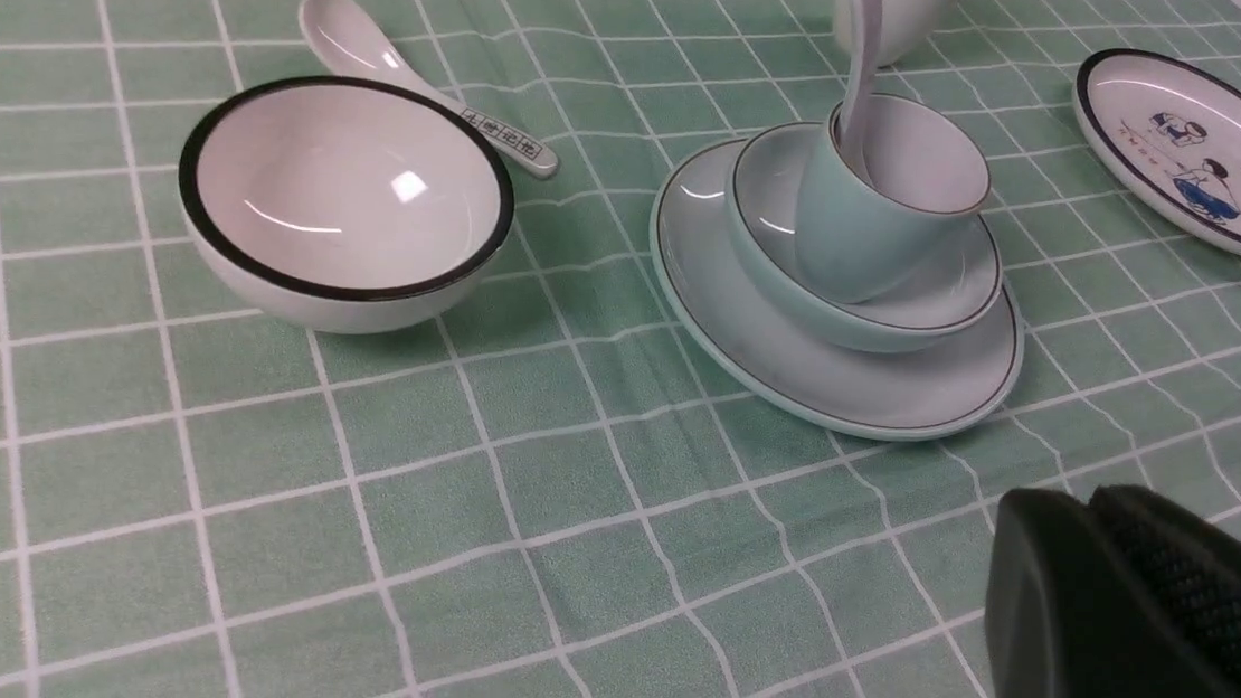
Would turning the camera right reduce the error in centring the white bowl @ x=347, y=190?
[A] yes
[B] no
B
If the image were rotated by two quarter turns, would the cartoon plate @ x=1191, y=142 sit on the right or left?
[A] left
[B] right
A
